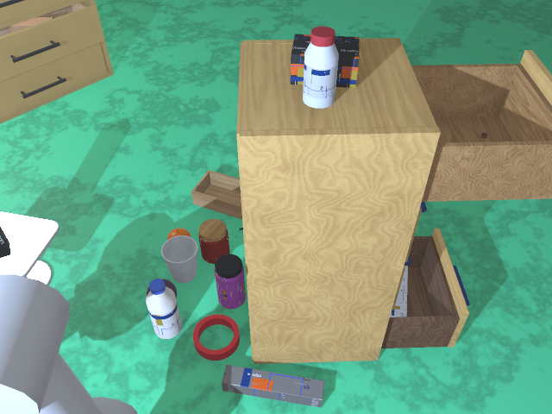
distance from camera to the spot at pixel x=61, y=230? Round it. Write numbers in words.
One hundred thirty-two centimetres.
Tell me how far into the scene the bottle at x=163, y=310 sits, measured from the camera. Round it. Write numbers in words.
One hundred two centimetres.
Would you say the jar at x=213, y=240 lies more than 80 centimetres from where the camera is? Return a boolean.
True
